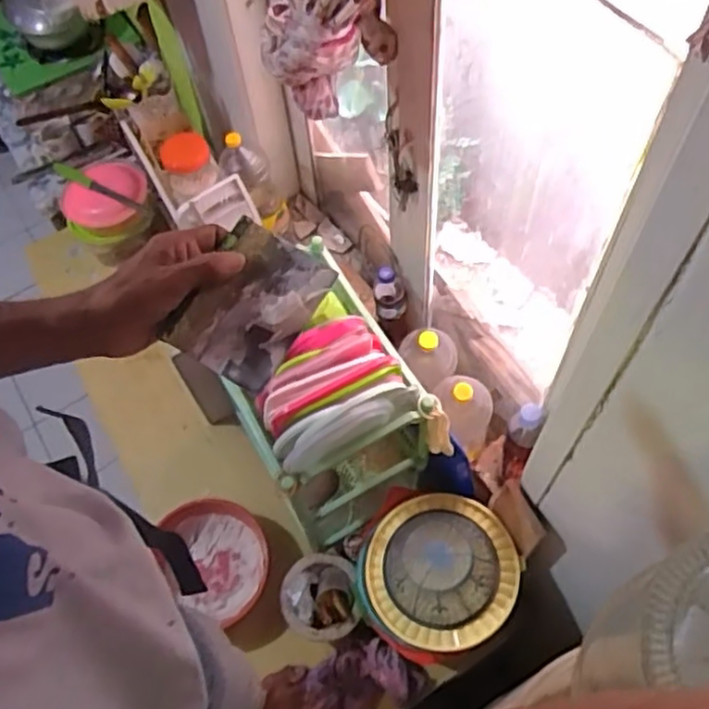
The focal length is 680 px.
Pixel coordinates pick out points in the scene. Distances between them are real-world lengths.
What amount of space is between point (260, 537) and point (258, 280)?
103.2 centimetres

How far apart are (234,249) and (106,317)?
0.111 metres

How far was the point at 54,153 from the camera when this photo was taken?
2.013 meters

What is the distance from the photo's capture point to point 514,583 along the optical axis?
1147 millimetres

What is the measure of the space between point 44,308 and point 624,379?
0.533 meters

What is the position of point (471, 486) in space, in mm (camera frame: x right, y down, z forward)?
(220, 248, 1286)

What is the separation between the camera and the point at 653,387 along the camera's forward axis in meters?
0.646

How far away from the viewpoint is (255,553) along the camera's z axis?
1474 millimetres

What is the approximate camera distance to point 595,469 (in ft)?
2.752

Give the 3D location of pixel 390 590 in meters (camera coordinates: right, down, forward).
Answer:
(0.061, 0.406, 1.173)

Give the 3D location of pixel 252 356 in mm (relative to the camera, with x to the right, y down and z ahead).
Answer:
(-77, 2, 518)

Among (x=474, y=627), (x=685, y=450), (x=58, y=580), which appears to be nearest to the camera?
(x=58, y=580)

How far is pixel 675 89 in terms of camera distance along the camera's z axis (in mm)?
565

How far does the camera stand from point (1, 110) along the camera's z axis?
2.192 metres

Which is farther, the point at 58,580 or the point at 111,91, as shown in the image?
the point at 111,91

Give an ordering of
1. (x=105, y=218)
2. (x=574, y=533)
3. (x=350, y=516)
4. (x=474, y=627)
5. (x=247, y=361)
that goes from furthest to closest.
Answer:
(x=105, y=218) > (x=350, y=516) > (x=474, y=627) > (x=574, y=533) > (x=247, y=361)

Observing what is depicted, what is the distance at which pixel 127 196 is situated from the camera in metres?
1.702

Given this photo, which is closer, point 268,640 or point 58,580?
point 58,580

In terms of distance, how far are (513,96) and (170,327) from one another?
50.1cm

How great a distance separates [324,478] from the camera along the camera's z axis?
1223 mm

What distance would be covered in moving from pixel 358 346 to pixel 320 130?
0.706m

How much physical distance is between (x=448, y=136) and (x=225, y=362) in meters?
1.765

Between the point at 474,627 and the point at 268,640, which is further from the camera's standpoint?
the point at 268,640
